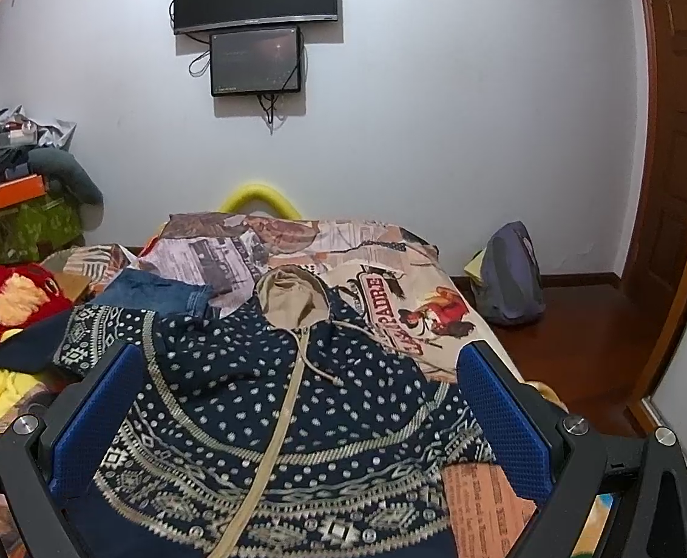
Query: Can you estimate how far the spot at (295, 138) is from the spot at (590, 254)? Use m.
Result: 1.74
Query: The spot at (207, 408) is how far from the camera? Use m.
Result: 0.45
Query: The spot at (207, 167) and the spot at (578, 140): distance? Use m.
Result: 1.86
Query: Please tell me the depth of the spot at (295, 138) as seen from the camera. Use m.
Result: 1.55
Query: what is distance of the spot at (578, 140) to the camera
Use m.
Result: 1.54
